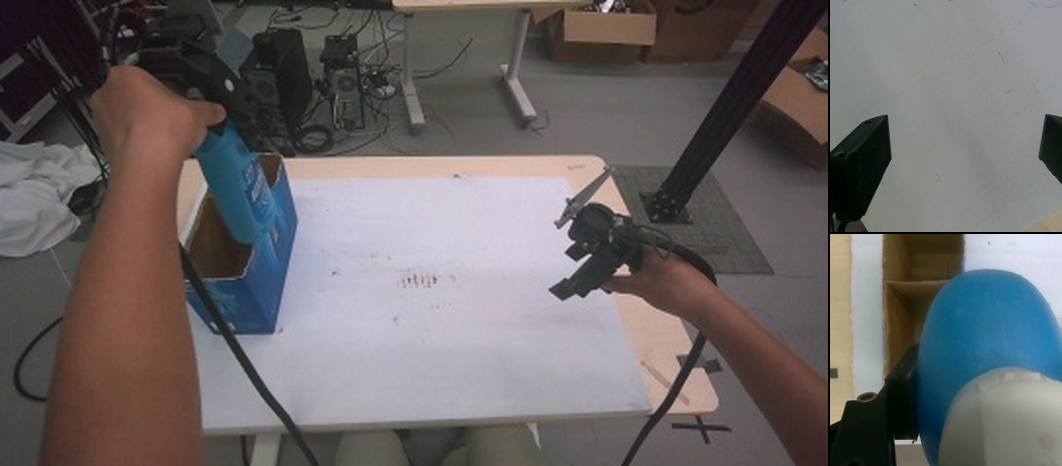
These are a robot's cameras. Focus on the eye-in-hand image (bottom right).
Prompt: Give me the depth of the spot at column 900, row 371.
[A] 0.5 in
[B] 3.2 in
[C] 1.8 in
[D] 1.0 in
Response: [B]

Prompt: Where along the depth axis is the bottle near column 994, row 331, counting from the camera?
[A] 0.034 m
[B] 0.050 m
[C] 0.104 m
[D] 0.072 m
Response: [D]

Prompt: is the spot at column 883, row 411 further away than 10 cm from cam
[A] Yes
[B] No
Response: [B]

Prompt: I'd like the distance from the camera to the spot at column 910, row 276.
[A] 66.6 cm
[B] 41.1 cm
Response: [B]

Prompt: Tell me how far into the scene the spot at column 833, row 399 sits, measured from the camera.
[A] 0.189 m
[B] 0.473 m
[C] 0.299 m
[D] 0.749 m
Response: [B]

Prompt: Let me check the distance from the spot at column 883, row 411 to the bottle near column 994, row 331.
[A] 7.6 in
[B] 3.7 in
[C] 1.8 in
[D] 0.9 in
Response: [C]

